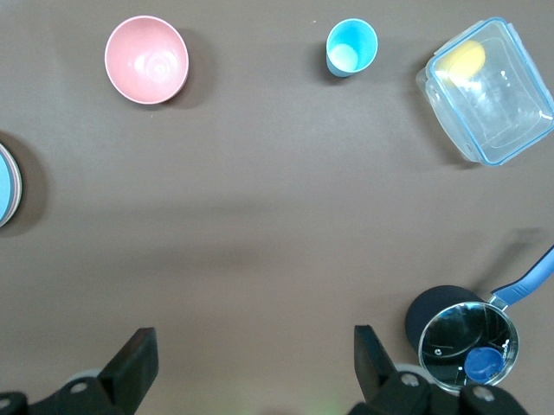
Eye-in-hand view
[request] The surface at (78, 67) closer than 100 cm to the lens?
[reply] Yes.
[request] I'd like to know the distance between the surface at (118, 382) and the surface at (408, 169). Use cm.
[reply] 58.5 cm.
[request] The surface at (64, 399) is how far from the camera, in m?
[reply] 0.098 m.
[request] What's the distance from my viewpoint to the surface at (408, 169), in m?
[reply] 0.605 m.
